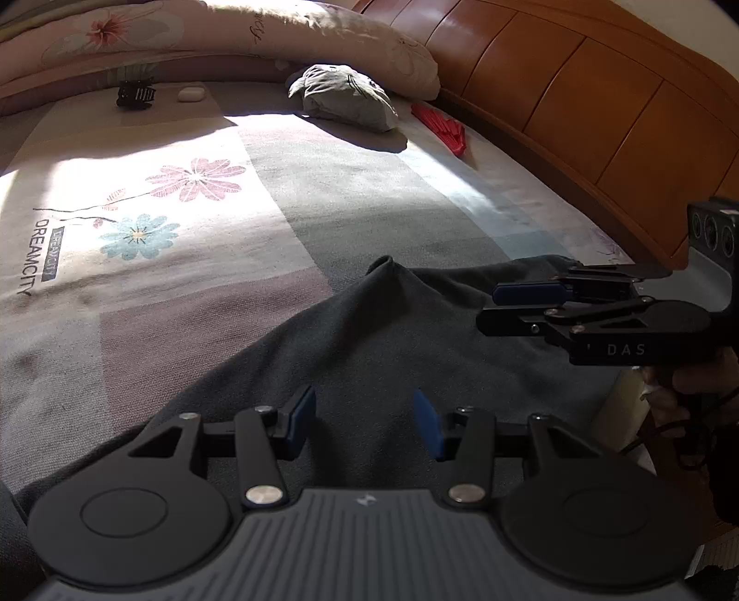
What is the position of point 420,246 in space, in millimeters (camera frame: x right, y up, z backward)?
(52, 55, -344)

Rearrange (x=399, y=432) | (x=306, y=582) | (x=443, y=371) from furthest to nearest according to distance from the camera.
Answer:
(x=443, y=371), (x=399, y=432), (x=306, y=582)

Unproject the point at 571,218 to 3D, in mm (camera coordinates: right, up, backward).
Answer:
(424, 174, -620)

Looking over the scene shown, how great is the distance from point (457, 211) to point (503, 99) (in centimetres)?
67.4

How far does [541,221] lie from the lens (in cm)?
53.3

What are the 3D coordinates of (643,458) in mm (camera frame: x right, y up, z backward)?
(318, -178, -272)

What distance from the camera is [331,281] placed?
0.268 meters

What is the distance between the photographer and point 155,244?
0.779ft

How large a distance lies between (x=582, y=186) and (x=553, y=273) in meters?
0.516

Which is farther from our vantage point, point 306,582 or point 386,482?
point 386,482

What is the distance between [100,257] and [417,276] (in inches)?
10.23

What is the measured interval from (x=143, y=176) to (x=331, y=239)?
222 millimetres

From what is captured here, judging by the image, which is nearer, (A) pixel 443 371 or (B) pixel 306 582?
(B) pixel 306 582

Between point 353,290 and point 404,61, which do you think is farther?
point 404,61

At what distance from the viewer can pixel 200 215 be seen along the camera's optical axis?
277mm

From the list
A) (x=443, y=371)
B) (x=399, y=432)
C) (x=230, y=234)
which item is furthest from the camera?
(x=230, y=234)

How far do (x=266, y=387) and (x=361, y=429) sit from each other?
56mm

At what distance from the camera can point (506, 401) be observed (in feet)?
0.755

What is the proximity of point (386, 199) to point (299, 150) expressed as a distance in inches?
5.53

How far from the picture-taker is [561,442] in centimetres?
8.3

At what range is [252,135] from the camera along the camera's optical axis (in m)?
0.419

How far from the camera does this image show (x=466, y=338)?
263 millimetres

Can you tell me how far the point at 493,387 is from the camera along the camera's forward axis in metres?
0.236
